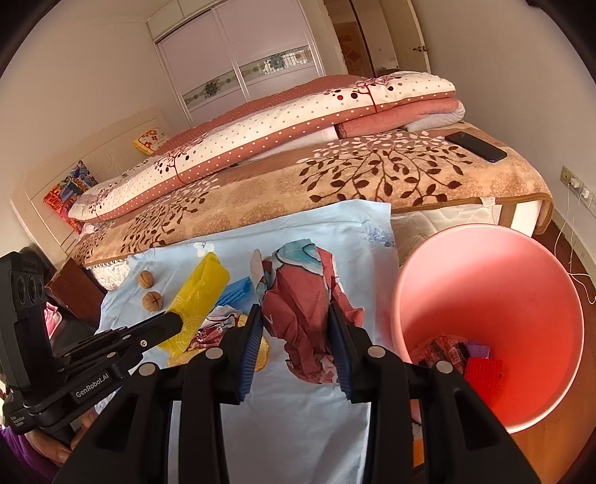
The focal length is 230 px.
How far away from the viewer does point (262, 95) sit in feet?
6.876

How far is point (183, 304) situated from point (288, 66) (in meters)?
2.614

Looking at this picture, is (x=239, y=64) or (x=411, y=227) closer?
(x=411, y=227)

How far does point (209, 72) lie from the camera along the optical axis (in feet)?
6.215

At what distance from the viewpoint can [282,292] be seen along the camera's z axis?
0.111 meters

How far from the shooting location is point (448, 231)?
0.693ft

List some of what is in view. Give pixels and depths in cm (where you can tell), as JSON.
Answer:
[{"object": "black phone", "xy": [475, 146], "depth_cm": 34.7}, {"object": "wooden floor", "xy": [559, 439]}, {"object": "pink bin", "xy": [522, 279]}]

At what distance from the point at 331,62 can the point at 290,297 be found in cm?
310.3

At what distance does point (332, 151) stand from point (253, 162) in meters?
0.228

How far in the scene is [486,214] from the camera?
34.2 cm

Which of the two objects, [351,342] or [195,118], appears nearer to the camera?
[351,342]

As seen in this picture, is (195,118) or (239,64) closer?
(239,64)

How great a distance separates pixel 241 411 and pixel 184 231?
1.371ft

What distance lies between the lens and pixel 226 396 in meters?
0.062

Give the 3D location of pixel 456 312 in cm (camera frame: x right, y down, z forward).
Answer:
(24.1, 9.0, 27.6)

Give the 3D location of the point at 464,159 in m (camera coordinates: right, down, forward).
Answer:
(0.338, -0.189, 0.341)

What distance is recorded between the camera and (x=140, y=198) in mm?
718

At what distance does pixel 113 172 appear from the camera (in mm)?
1263
